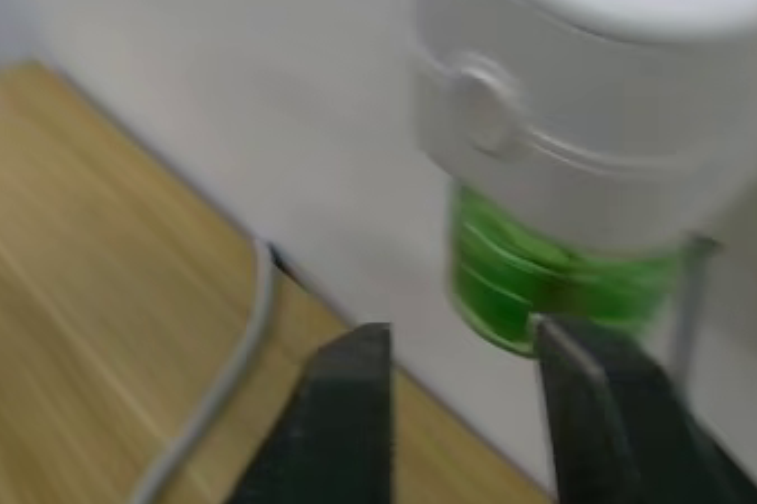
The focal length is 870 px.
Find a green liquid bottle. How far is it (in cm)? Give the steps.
Position in the image: (511, 274)
Endpoints: (450, 258), (653, 319)
Span in the image = √((653 − 450)² + (319 − 258)²) = 212 px
Actual span ≈ 4.1 cm
Distance from the camera = focal length × actual span ÷ span in the image = 870 × 4.1 ÷ 212 = 16.8 cm
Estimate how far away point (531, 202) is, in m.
0.137
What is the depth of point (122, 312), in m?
0.444
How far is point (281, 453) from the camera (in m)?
0.077
